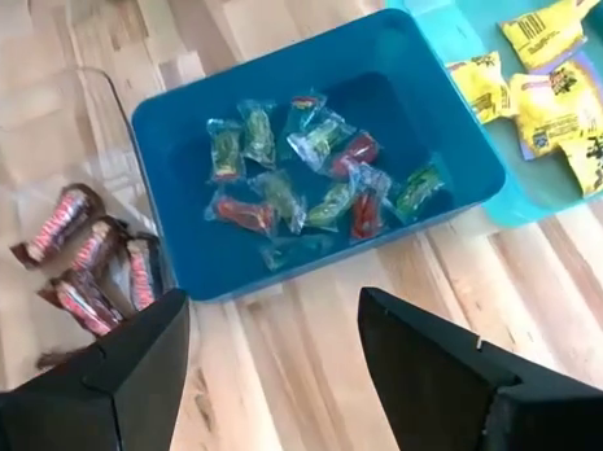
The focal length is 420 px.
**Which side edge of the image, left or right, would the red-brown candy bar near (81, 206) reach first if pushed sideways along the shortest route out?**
Left.

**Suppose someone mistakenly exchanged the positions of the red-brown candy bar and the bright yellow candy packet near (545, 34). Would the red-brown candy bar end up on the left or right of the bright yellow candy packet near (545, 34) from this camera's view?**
Right.

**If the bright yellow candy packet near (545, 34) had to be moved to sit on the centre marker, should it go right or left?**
Left.

